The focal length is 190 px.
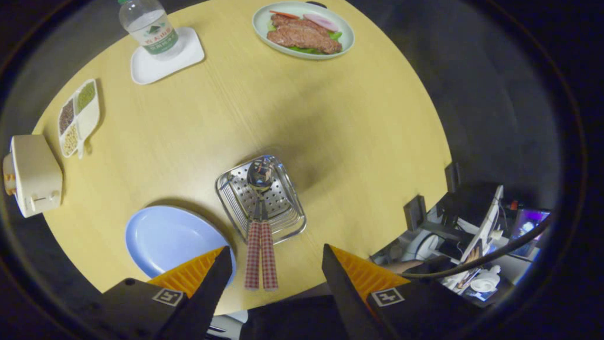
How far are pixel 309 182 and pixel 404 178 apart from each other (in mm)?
218

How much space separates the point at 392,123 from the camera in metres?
0.364

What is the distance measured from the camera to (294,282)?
1.051ft

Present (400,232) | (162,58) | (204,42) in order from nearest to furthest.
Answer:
(162,58) < (204,42) < (400,232)

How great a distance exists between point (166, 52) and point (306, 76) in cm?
26.0

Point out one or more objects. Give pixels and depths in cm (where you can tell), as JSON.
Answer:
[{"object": "wire holder", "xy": [262, 200]}, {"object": "table", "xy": [256, 104], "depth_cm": 28.8}, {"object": "blue plate", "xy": [168, 238], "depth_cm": 24.6}]

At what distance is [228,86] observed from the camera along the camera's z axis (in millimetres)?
271

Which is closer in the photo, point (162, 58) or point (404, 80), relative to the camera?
point (162, 58)

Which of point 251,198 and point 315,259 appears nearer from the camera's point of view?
point 251,198

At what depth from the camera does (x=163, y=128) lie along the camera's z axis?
244 millimetres

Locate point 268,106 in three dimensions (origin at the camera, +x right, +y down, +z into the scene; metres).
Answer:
(-0.052, -0.118, 0.293)

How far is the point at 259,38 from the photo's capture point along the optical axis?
0.275 meters

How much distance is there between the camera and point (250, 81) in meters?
0.281

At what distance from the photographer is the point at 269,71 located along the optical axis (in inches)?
11.39

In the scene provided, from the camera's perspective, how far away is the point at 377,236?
35.8cm

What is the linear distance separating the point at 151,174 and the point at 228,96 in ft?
0.635

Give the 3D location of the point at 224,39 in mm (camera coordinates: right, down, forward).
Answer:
(-135, -283, 255)

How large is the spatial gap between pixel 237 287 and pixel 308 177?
0.916ft
